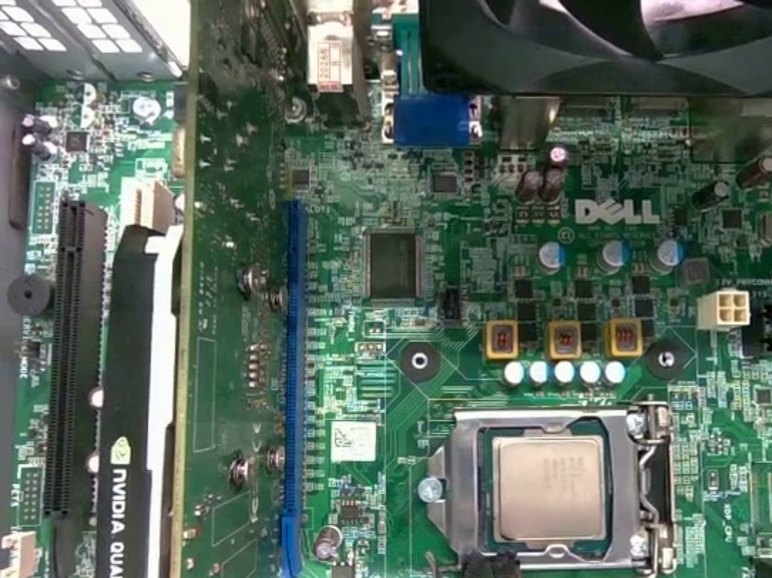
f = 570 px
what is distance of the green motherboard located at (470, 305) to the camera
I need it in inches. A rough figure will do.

Estimated at 7 inches.

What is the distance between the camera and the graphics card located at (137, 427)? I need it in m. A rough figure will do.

Its depth is about 0.10 metres.

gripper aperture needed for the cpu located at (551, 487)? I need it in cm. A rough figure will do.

Somewhere near 3 centimetres.

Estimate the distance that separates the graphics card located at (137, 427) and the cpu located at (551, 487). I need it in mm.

My estimate is 109 millimetres.

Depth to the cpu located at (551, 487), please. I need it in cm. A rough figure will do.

16 centimetres or so.

